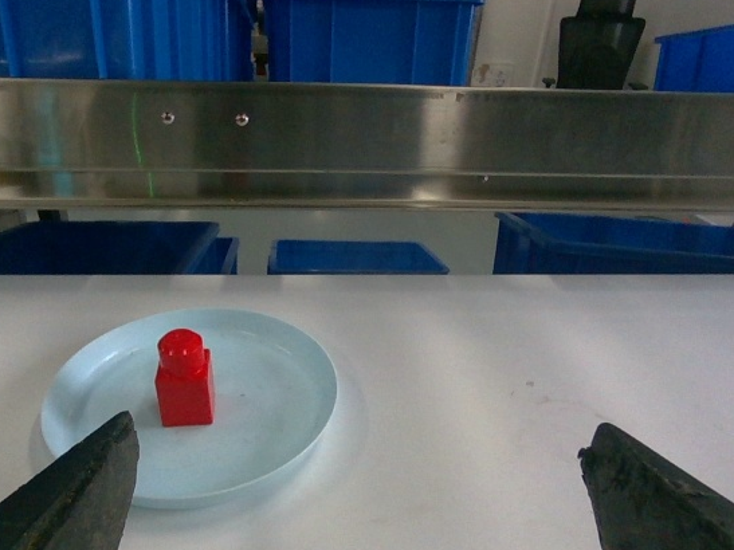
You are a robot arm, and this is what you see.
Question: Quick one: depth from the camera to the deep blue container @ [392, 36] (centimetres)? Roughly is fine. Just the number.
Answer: 89

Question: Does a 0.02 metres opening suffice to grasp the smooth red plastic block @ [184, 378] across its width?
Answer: No.

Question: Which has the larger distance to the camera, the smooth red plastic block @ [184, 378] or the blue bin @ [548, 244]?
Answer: blue bin

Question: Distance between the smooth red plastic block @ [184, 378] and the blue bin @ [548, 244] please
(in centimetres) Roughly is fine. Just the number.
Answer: 66

